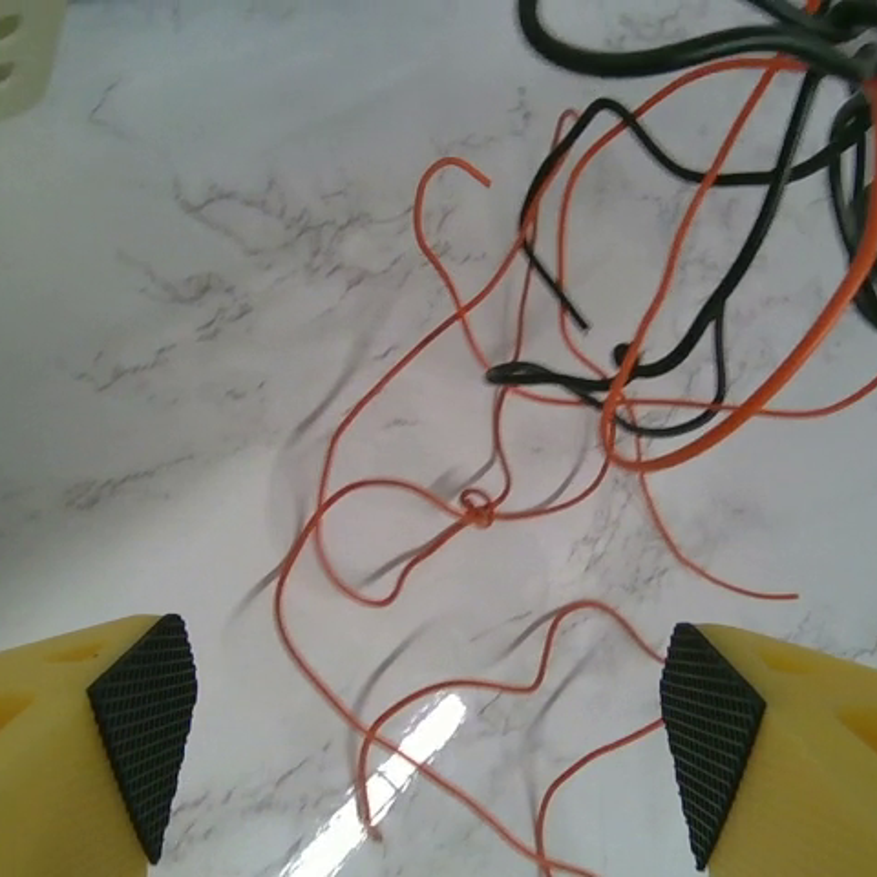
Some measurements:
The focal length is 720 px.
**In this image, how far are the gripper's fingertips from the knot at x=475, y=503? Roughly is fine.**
Estimated at 13 cm.

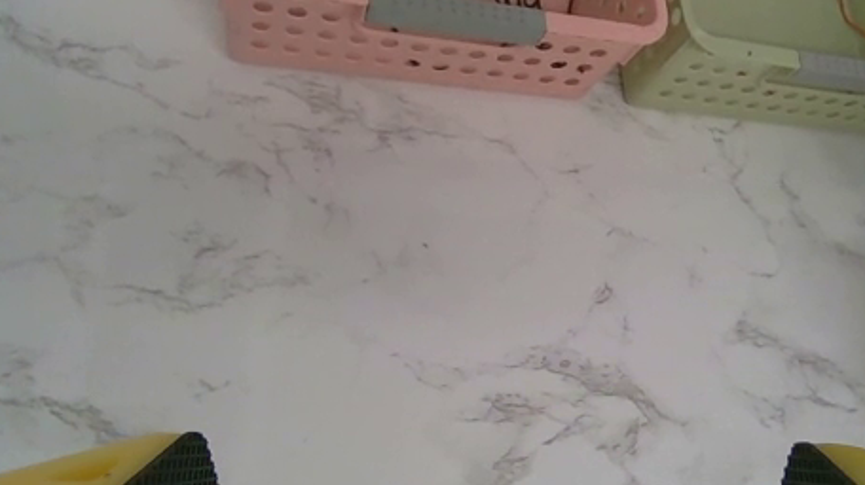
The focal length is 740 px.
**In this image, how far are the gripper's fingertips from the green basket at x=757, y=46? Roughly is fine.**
Estimated at 33 cm.

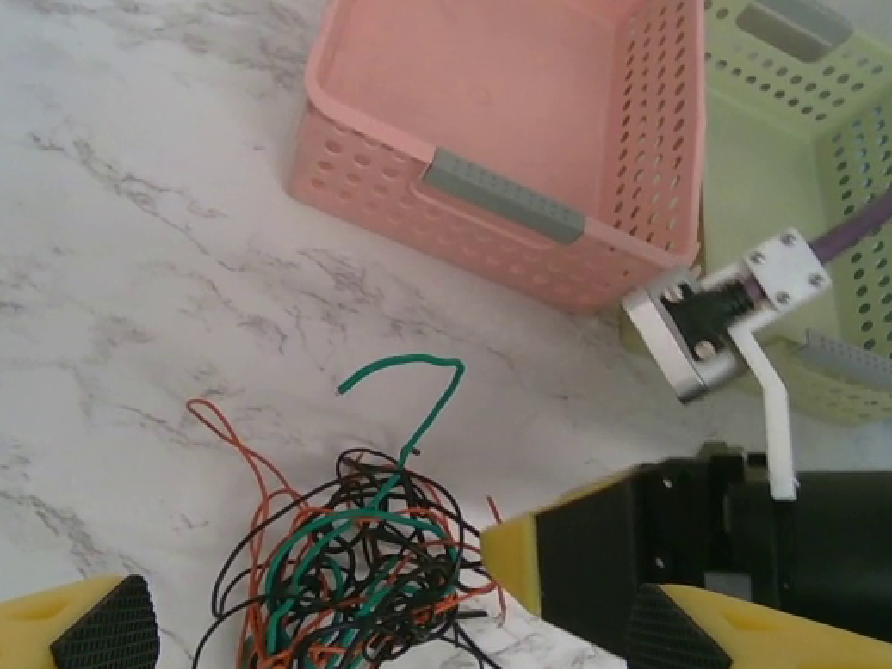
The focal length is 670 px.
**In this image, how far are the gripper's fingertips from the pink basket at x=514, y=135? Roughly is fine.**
Estimated at 41 cm.

